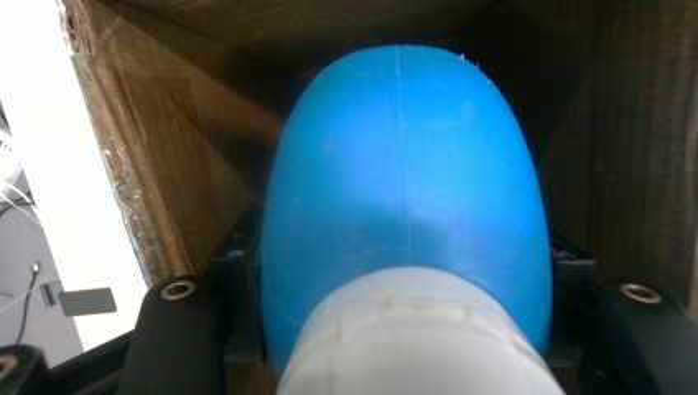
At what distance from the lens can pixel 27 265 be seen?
1063mm

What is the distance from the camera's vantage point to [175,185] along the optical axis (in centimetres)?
7.8

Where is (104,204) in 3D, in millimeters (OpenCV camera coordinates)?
(-187, 5, 272)

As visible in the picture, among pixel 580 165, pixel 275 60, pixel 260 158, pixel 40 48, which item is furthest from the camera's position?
pixel 40 48

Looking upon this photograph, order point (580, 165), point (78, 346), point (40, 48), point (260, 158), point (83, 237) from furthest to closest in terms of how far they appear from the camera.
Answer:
point (78, 346) → point (83, 237) → point (40, 48) → point (260, 158) → point (580, 165)

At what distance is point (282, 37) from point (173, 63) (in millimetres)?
48

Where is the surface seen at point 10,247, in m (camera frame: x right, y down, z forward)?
(-1.006, 0.146, 1.056)

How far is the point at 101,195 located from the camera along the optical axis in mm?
270

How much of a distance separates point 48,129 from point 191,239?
0.907ft

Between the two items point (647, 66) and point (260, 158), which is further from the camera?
point (260, 158)

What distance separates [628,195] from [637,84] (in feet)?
0.074

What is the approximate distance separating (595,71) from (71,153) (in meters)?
0.321

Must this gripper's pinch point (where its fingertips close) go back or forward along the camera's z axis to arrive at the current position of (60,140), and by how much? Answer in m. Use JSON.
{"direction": "forward", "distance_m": 0.150}

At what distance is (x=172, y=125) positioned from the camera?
0.260ft

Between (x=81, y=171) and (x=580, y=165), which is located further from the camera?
(x=81, y=171)

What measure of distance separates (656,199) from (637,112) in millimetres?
17

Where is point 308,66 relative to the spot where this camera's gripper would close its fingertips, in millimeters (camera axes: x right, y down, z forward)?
(-31, -78, 78)

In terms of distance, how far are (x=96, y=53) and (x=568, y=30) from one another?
9.9 centimetres

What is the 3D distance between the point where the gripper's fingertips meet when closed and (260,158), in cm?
5.1

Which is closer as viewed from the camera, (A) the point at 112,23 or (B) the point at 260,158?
(A) the point at 112,23

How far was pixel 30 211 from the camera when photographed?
1028 mm

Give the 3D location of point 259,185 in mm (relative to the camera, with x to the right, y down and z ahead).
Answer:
(-33, -5, 130)

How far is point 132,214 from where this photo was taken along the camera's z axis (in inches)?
2.64

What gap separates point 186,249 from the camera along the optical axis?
0.227ft

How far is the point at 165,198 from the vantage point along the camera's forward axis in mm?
74

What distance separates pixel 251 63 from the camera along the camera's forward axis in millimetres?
132

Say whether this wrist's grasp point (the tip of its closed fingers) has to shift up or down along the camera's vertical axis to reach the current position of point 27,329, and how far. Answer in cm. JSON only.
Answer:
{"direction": "down", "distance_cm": 40.1}
